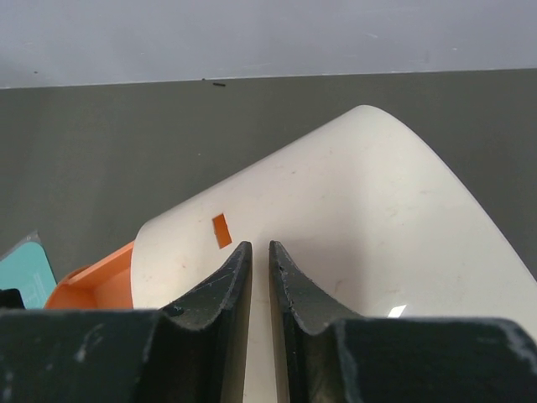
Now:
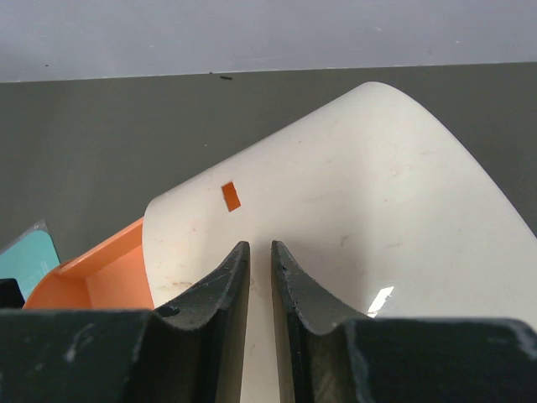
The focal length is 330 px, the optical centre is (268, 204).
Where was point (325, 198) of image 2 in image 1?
[319, 236]
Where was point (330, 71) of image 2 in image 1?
[325, 78]
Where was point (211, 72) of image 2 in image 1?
[203, 78]
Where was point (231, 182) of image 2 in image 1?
[222, 214]
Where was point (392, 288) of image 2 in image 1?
hidden
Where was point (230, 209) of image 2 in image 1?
[220, 245]
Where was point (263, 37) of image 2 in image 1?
[256, 44]
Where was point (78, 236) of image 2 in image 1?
[71, 248]
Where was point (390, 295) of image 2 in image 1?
hidden
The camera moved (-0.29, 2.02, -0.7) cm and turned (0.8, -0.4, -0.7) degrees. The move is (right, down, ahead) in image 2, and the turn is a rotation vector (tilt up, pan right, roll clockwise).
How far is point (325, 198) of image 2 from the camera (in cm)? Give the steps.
In image 1: (319, 236)
Lens distortion: small
Corrected for the turn = (319, 236) rotated by (-0.8, 0.4, 0.7) degrees = (321, 241)
Parallax in y = 241 − 198 = 43 px
Pixels from centre = 241 − 204 = 37 px
Depth = (focal length × move down − pixels from centre × move ahead) / parallax = (330 × 2.02 − 37 × (-0.7)) / 43 = (666.6 − (-25.9)) / 43 = 692.5 / 43 = 16.1 cm
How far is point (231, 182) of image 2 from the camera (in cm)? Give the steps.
In image 1: (222, 214)
Lens distortion: small
Corrected for the turn = (222, 214) rotated by (-0.8, 0.4, 0.7) degrees = (224, 218)
Parallax in y = 218 − 182 = 36 px
Pixels from centre = 218 − 204 = 14 px
Depth = (focal length × move down − pixels from centre × move ahead) / parallax = (330 × 2.02 − 14 × (-0.7)) / 36 = (666.6 − (-9.8)) / 36 = 676.4 / 36 = 18.8 cm
